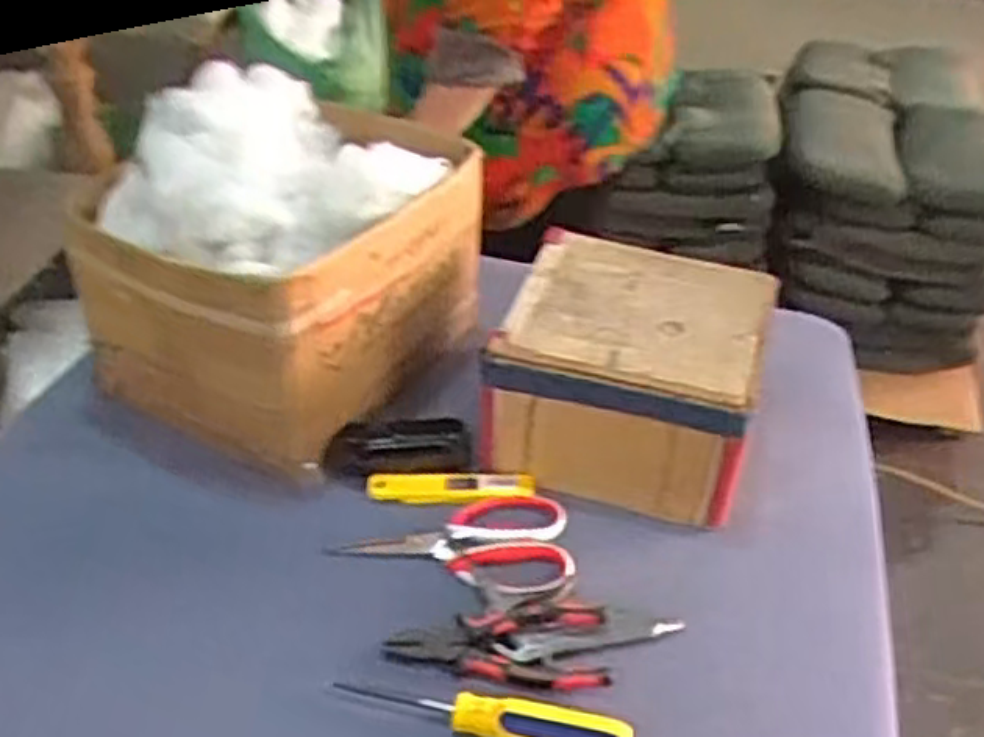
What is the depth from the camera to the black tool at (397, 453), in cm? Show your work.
Edge pixels: (324, 454), (472, 443)
Real span parallel to the image plane ≈ 12.6 cm
Span in pixels = √((472 - 324)² + (454 - 443)²) = 148 px
Focal length ≈ 1000 px
Depth = focal length · real span / span in pixels = 1000 · 12.6 / 148 = 85.1 cm
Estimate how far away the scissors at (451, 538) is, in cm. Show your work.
Edge pixels: (329, 549), (556, 539)
Real span parallel to the image plane ≈ 17.9 cm
Span in pixels = √((556 - 329)² + (549 - 539)²) = 227 px
Depth = focal length · real span / span in pixels = 1000 · 17.9 / 227 = 78.9 cm
